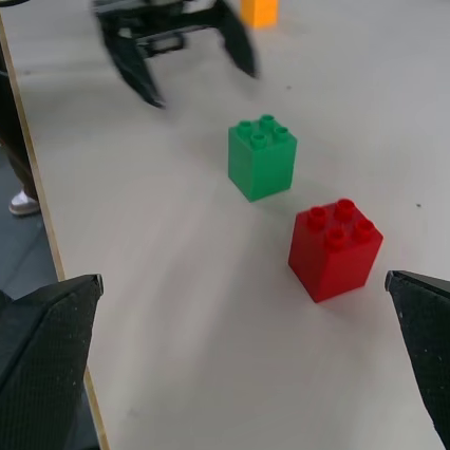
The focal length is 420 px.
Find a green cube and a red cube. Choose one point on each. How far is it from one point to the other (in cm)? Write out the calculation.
Green cube: pixel (262, 147), depth ≈ 24.0 cm
Red cube: pixel (335, 242), depth ≈ 18.5 cm
Gap across the image ≈ 6.2 cm
Depth gap = 24.0 − 18.5 = 5.5 cm
Total distance = √(gap across the image² + depth gap²) = √(6.2² + 5.5²) = 8.3 cm
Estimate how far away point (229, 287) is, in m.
0.217
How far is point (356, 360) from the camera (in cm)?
18.9
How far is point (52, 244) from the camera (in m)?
0.237
